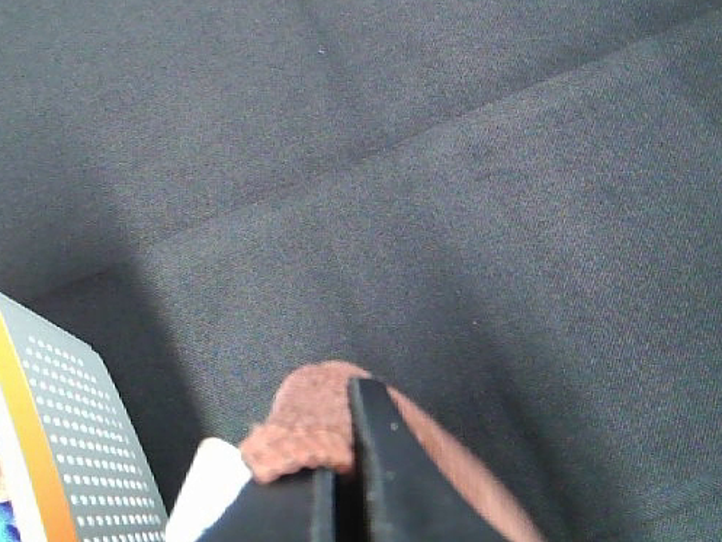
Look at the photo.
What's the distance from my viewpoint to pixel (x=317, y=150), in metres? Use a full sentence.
From the lens, pixel (x=317, y=150) is about 0.538 m away.

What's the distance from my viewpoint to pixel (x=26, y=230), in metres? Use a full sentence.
From the lens, pixel (x=26, y=230) is about 0.538 m away.

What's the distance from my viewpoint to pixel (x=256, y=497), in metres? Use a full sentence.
From the lens, pixel (x=256, y=497) is about 0.082 m away.

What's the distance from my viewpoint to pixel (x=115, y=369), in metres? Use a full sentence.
From the lens, pixel (x=115, y=369) is about 0.497 m away.

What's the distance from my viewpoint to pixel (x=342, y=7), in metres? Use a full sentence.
From the lens, pixel (x=342, y=7) is about 0.577 m away.

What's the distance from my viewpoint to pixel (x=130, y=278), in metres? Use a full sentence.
From the lens, pixel (x=130, y=278) is about 0.518 m away.

